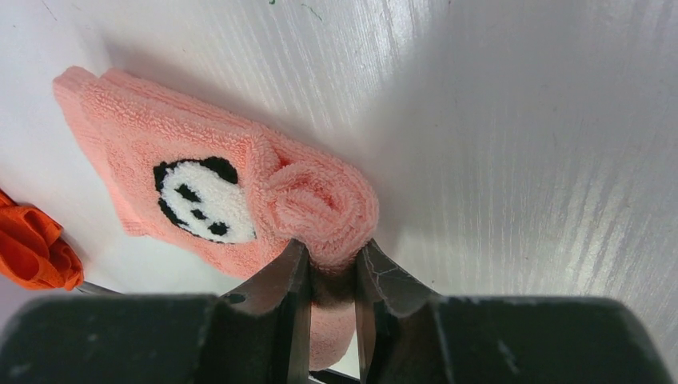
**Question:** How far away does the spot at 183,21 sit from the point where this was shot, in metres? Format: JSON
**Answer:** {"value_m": 0.125}

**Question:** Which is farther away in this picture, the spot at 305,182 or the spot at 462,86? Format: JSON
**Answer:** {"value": "spot at 305,182"}

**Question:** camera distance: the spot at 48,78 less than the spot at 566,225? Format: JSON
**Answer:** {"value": false}

